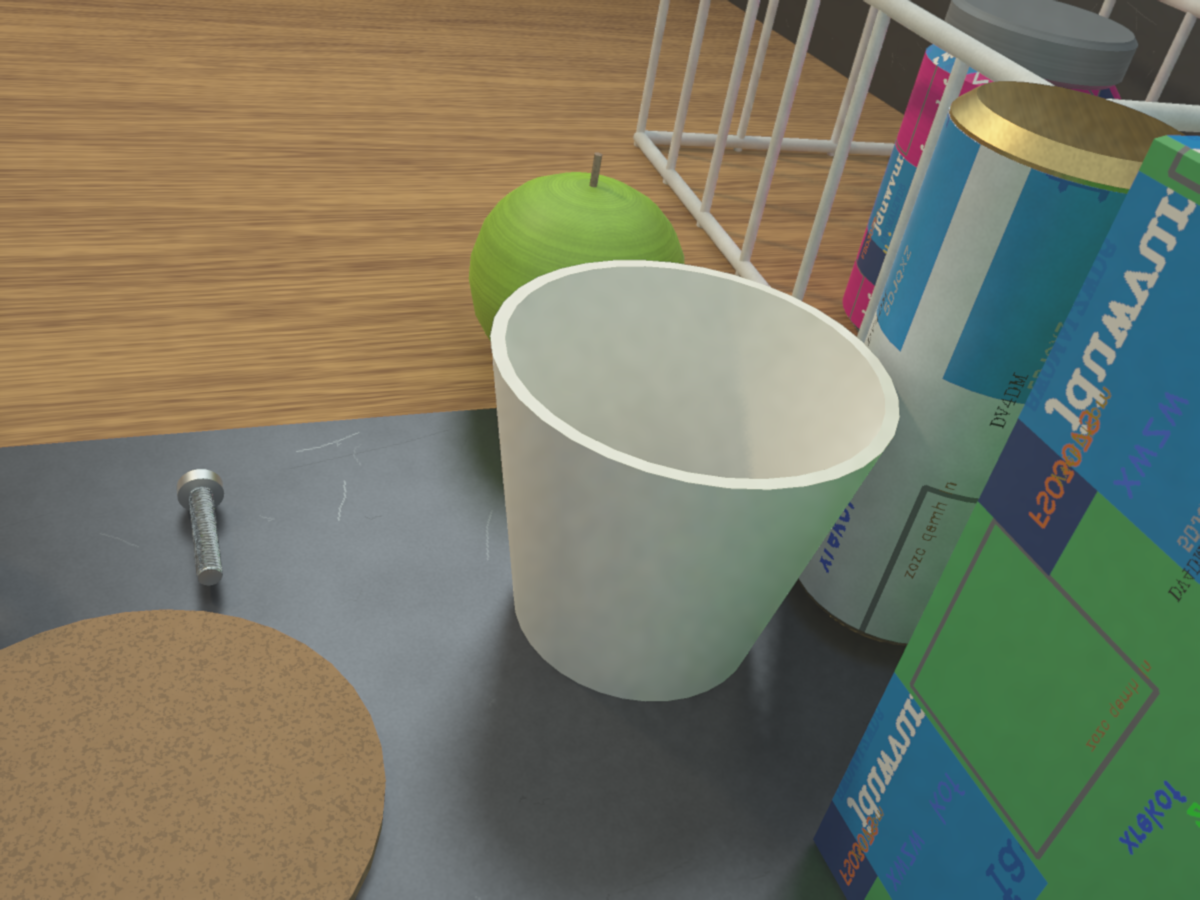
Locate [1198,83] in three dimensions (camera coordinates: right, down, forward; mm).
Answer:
(274, -168, 481)

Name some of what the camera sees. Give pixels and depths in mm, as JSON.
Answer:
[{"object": "bolt", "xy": [201, 507], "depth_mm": 264}, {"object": "can", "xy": [973, 327], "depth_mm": 220}]

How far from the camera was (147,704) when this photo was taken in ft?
0.72

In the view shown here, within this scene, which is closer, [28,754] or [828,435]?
[28,754]

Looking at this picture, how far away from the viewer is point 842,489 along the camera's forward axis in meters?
0.21

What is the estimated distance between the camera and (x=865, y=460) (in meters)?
0.21

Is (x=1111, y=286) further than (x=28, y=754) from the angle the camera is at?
No

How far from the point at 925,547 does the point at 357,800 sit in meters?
0.14

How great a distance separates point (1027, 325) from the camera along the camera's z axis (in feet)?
0.71

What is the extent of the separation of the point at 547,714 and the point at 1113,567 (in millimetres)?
134

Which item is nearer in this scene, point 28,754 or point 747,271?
point 28,754

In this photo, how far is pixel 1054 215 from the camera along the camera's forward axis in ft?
0.66

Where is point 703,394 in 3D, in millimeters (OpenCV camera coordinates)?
(27, -15, 274)

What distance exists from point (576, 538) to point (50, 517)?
0.469 feet

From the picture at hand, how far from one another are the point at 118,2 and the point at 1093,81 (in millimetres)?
517

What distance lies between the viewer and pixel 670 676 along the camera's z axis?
9.48 inches

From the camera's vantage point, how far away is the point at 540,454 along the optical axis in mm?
207

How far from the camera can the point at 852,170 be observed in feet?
1.85
